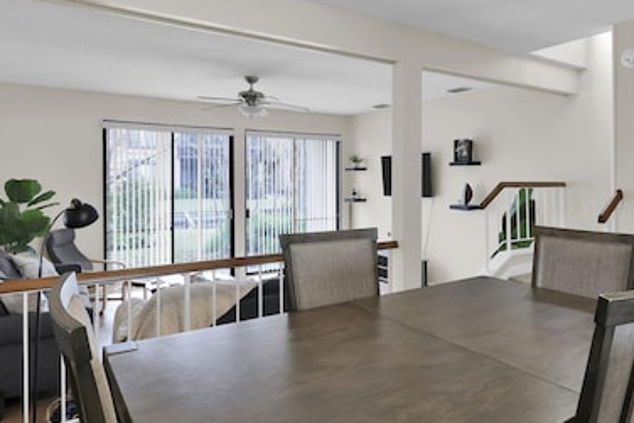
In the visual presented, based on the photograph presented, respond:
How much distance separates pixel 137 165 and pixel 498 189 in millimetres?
4402

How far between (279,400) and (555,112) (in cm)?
430

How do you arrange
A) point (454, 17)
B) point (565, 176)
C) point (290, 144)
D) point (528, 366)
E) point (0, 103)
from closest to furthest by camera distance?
point (528, 366) → point (454, 17) → point (565, 176) → point (0, 103) → point (290, 144)

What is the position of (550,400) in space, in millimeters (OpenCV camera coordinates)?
(549, 435, 1124)

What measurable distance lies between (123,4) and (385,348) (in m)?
1.91

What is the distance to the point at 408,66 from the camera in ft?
10.4

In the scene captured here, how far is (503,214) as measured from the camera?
4.88 meters

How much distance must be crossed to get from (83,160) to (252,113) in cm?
225

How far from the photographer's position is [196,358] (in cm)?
142

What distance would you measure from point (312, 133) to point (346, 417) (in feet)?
20.9

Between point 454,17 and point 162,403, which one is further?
point 454,17

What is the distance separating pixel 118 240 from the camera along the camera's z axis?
19.7 ft

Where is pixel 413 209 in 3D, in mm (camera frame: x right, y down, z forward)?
(660, -23, 3160)

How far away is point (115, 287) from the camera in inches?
238

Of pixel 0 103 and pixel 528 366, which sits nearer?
pixel 528 366

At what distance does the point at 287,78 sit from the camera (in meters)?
4.83

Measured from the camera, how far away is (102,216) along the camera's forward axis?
19.2 feet

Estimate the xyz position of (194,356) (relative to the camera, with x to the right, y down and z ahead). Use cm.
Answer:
(-35, 41, 144)

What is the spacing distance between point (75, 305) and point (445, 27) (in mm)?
2940

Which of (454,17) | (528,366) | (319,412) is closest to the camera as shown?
(319,412)

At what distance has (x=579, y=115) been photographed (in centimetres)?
421

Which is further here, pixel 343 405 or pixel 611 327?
pixel 343 405

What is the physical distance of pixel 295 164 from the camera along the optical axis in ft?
23.8
